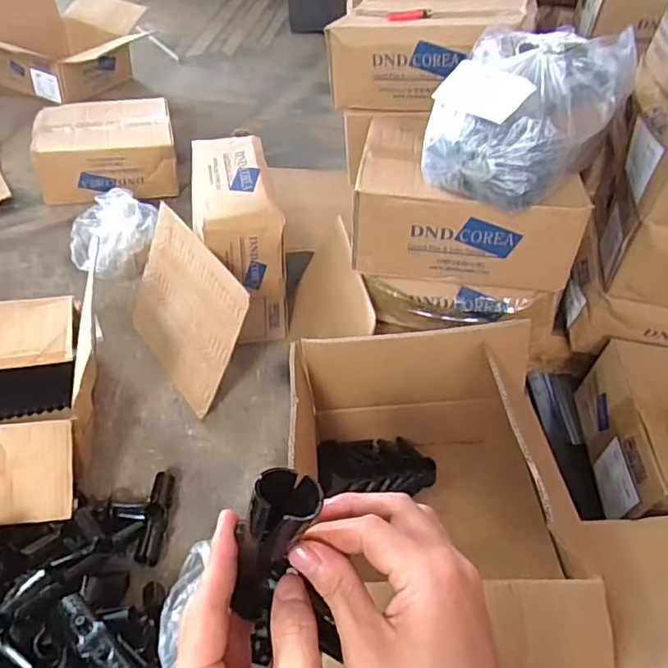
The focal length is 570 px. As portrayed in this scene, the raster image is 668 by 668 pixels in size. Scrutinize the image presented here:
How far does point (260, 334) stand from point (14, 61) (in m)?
1.36

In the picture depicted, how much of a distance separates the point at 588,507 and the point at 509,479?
0.19m

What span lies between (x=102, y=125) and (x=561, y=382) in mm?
1256

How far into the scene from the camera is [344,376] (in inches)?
32.15

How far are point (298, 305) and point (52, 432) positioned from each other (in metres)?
0.52

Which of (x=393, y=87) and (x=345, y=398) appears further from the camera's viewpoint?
(x=393, y=87)

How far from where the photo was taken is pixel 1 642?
1.982 ft

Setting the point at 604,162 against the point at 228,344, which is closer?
the point at 228,344

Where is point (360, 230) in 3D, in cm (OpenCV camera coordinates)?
(3.9, -15.0, 82.1)

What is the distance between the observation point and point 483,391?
2.646 ft

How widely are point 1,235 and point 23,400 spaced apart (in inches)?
22.94

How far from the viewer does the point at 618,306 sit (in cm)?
86.7

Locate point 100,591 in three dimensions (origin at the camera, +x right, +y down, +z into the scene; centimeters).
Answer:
(-30.0, 33.1, 73.2)

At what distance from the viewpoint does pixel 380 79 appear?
3.235ft

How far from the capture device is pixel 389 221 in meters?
0.80

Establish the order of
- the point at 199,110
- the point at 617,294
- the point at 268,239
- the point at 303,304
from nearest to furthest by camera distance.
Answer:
the point at 617,294, the point at 268,239, the point at 303,304, the point at 199,110

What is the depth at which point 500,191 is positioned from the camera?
737 millimetres

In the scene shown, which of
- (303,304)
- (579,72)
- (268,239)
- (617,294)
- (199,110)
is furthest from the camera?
(199,110)

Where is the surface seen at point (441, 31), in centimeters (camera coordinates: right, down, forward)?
(17.2, -48.5, 91.2)

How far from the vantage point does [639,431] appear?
775mm

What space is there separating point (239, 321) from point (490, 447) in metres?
0.43

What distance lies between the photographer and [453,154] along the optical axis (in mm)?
747
